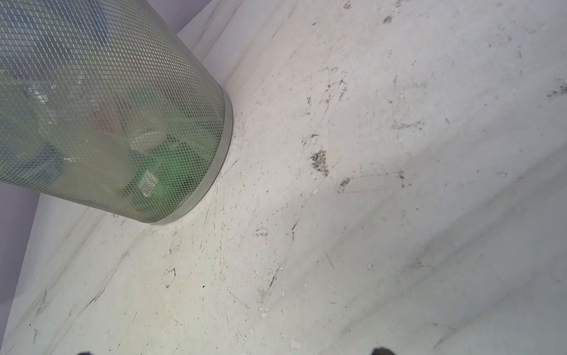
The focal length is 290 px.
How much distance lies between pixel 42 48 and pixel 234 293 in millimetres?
243

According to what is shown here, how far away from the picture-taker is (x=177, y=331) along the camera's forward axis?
0.938 ft

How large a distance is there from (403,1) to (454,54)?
8.0cm

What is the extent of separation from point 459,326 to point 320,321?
0.09 m

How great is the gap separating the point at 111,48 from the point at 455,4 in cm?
28.4

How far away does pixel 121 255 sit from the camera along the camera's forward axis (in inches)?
15.17

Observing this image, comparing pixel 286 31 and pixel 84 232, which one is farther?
pixel 84 232

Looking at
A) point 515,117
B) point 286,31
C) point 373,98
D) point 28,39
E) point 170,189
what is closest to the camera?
point 28,39

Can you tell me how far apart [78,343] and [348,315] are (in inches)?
15.88

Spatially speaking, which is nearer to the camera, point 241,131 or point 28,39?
point 28,39

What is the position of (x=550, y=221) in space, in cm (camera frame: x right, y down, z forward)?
(14.8, 2.5, 19.3)

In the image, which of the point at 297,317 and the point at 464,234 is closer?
the point at 464,234

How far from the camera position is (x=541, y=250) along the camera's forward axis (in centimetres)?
18.9

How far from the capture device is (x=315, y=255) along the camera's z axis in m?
0.25

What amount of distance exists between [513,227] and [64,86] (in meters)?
0.32

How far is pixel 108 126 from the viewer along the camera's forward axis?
0.771ft

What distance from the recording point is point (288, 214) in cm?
27.6

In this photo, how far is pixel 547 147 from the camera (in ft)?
0.68

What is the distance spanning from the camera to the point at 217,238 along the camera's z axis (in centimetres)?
30.7

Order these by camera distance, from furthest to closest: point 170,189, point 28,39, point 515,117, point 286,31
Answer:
1. point 286,31
2. point 170,189
3. point 515,117
4. point 28,39

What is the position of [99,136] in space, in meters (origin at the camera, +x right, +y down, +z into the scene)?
(-0.164, -0.035, 0.234)

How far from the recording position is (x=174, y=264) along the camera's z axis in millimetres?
325

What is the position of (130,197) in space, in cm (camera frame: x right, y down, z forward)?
(-16.8, 2.0, 29.0)
